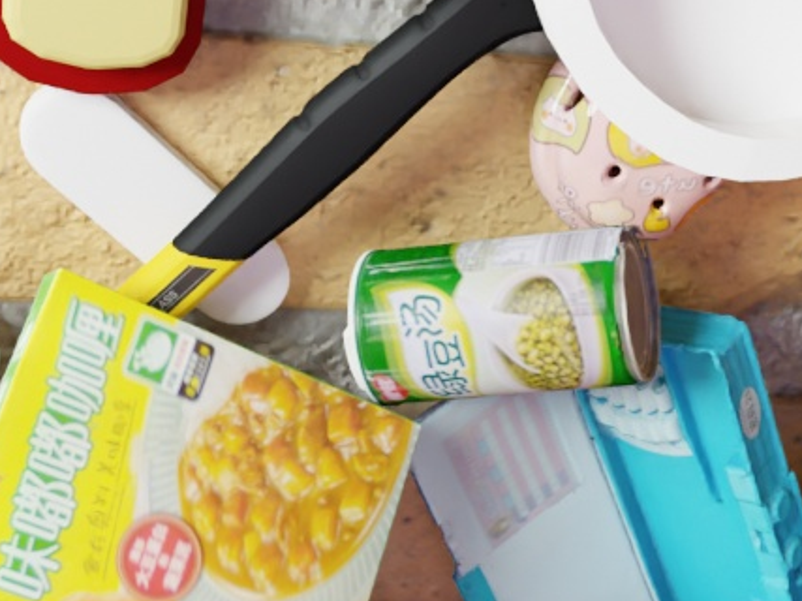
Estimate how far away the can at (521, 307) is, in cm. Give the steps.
Edge pixels: (343, 331), (660, 305)
True size ~ 13.3 cm
Size in pixels = sqrt((660 - 343)**2 + (331 - 305)**2) = 318 px
Focal length ~ 1720 px
Depth = focal length * true size / size in pixels = 1720 * 13.3 / 318 = 71.9 cm
